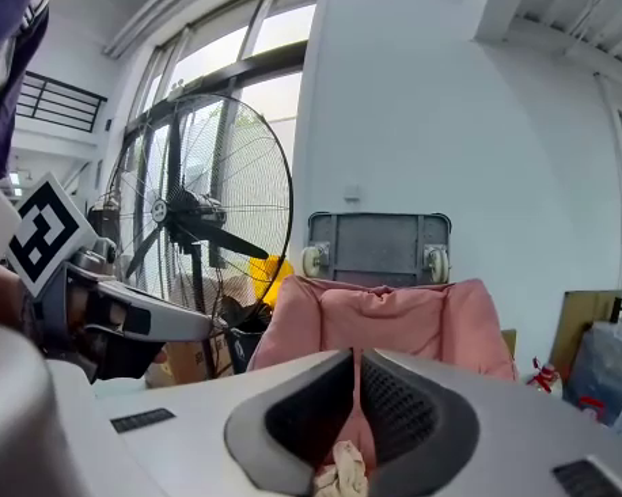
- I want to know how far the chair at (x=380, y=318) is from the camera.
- approximately 21.6 inches
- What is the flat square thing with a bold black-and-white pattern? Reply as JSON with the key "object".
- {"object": "fiducial marker"}
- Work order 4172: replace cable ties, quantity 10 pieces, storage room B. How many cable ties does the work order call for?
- 10 pieces
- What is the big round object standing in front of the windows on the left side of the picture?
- It is a large fan on a stand.
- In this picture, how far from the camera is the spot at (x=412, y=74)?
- approximately 37.4 inches
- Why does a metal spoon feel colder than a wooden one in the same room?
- Metal conducts heat away from your hand faster than wood does.
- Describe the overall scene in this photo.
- This is a bright indoor space with pale walls and tall windows, seen from just behind a gripper's jaws. Equipment and assorted items stand along the wall, and something soft and pink sits in the middle. Part of another device reaches in from the left.
